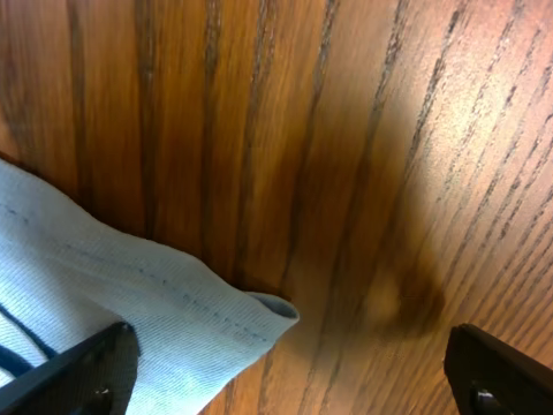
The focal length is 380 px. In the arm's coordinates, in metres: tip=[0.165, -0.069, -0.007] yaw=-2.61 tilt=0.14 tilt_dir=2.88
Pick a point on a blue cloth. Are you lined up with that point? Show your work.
Blue cloth: pixel (54, 277)
Going straight down, the gripper lands at: (288, 335)
Offset right in the image ≈ -0.053 m
Offset up in the image ≈ 0.023 m
Image right, in the arm's axes = (cos(yaw), sin(yaw)) = (cos(-2.61), sin(-2.61)) = (-0.862, -0.507)
Image up, in the arm's axes = (-sin(yaw), cos(yaw)) = (0.507, -0.862)
Move = offset right · image right + offset up · image up = -0.053 · (-0.862, -0.507) + 0.023 · (0.507, -0.862) = (0.057, 0.007) m
Target = tip + move = (0.165, -0.069) + (0.057, 0.007) = (0.222, -0.062) m
Length of the move = √(0.057² + 0.007²) = 0.057 m
Lined up (within 0.02 m)? 0.057 ≥ 0.02, so no
